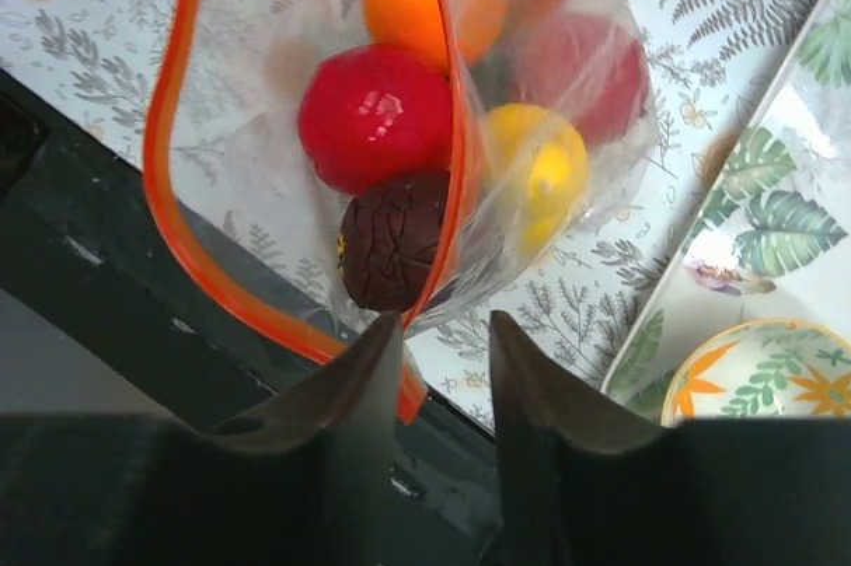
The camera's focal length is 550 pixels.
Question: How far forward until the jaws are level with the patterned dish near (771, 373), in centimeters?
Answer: Approx. 8 cm.

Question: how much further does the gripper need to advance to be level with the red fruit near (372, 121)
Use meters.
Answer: 0.13 m more.

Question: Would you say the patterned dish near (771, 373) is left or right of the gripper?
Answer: That's right.

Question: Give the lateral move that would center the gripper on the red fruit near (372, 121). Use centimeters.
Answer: Approximately 3 cm to the left.

